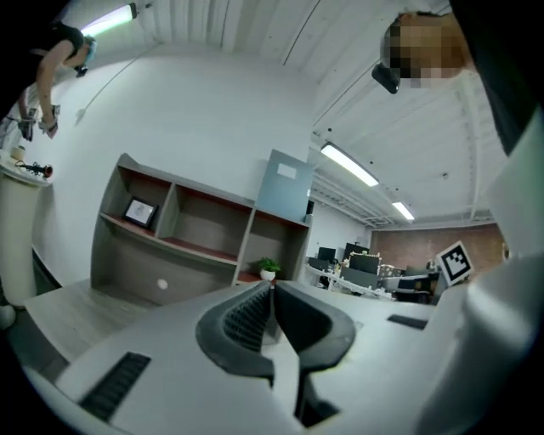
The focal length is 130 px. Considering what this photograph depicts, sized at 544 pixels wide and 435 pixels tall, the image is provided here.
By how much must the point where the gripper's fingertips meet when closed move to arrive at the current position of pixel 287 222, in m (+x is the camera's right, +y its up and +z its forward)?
(0.061, 0.032, 0.451)

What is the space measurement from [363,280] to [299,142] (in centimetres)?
249.6

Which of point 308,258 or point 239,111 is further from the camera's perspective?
point 308,258

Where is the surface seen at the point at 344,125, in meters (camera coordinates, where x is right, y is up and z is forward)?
(1.072, 1.363, 1.503)

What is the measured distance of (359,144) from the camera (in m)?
1.716

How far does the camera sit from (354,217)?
428.5 cm

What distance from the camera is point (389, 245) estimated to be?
382.0 centimetres

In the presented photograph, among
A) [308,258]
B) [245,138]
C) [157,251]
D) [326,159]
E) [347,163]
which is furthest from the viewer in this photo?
[308,258]

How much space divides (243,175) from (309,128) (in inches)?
25.76

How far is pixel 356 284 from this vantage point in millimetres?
2004

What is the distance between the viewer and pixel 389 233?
3938mm

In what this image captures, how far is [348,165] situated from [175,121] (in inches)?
80.06

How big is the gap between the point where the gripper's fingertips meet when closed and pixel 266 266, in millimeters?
442

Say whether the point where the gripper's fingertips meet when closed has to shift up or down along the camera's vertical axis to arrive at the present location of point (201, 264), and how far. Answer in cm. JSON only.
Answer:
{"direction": "down", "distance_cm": 16.4}

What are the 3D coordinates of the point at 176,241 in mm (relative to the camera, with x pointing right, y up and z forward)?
(-381, -98, 437)

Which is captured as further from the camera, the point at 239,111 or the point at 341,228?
the point at 341,228

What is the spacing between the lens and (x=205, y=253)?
1.394 ft

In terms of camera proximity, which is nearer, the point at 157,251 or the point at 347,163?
the point at 157,251

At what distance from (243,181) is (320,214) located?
12.774ft

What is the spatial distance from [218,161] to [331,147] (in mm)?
1488

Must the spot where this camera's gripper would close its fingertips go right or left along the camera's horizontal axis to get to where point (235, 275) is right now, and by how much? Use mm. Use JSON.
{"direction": "left", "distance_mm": 137}

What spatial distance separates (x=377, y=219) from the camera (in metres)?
4.107

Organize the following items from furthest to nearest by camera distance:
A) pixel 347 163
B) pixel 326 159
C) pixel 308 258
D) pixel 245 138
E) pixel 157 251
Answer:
pixel 308 258 > pixel 326 159 > pixel 347 163 > pixel 245 138 > pixel 157 251

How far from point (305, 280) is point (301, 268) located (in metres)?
3.670

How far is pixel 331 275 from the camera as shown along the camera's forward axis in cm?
256.5

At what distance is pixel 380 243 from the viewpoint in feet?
13.785

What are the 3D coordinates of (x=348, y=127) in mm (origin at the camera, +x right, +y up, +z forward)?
(1137, 1343, 1522)
